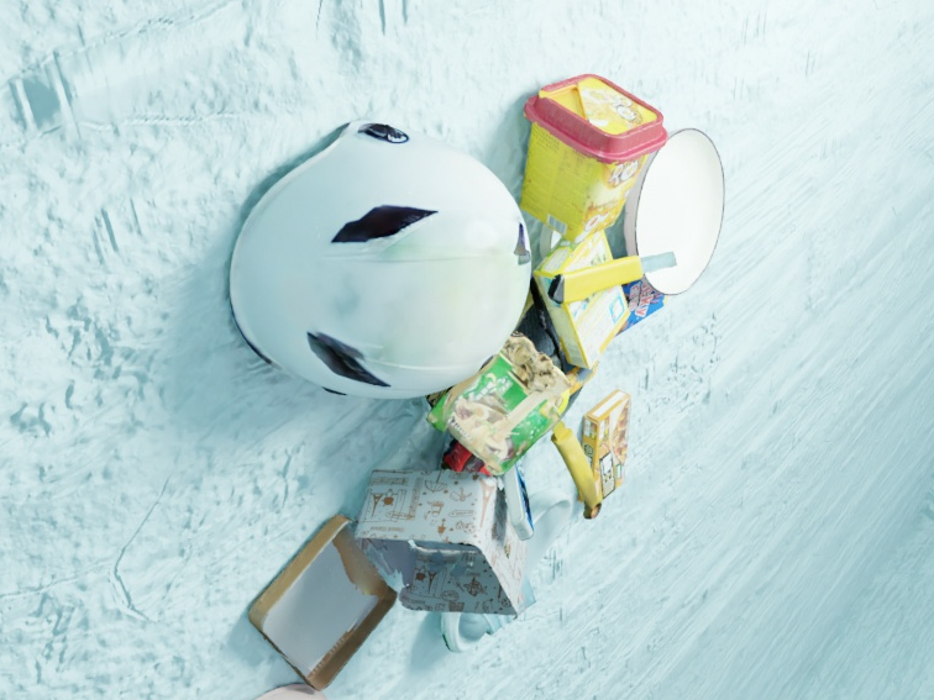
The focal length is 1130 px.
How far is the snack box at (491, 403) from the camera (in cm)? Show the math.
Opposite edges: (448, 466), (563, 371)
True size ~ 13.9 cm
Size in pixels = sqrt((563 - 448)**2 + (466 - 371)**2) = 149 px
Distance from the camera = focal length * true size / size in pixels = 1130 * 13.9 / 149 = 105.4 cm
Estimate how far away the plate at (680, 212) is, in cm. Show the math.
Opposite edges: (696, 129), (664, 294)
True size ~ 19.5 cm
Size in pixels = sqrt((696 - 664)**2 + (294 - 129)**2) = 168 px
Distance from the camera = focal length * true size / size in pixels = 1130 * 19.5 / 168 = 131.2 cm
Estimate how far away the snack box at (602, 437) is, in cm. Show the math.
Opposite edges: (610, 394), (602, 499)
True size ~ 13.9 cm
Size in pixels = sqrt((610 - 602)**2 + (499 - 394)**2) = 105 px
Distance from the camera = focal length * true size / size in pixels = 1130 * 13.9 / 105 = 149.6 cm
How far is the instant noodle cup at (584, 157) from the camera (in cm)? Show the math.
Opposite edges: (616, 85), (531, 218)
True size ~ 15.1 cm
Size in pixels = sqrt((616 - 531)**2 + (218 - 85)**2) = 158 px
Distance from the camera = focal length * true size / size in pixels = 1130 * 15.1 / 158 = 108.0 cm
